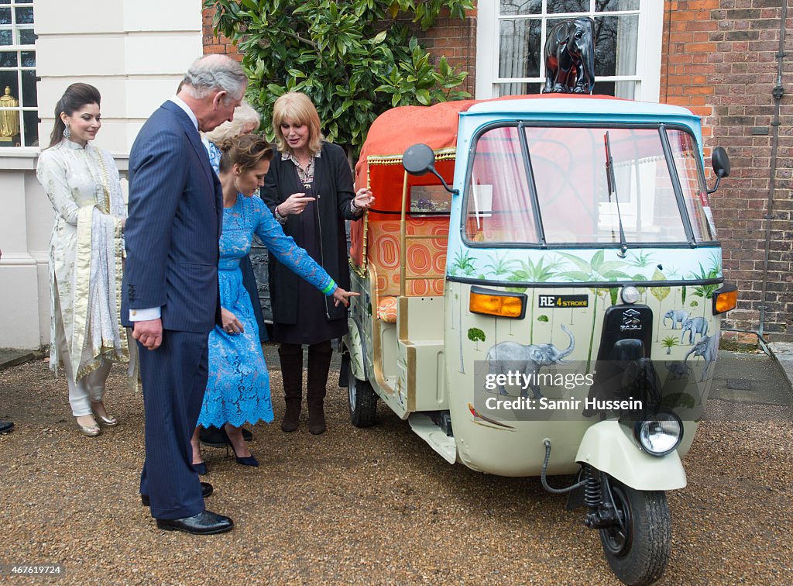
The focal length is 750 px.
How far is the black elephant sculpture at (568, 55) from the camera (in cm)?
393.4
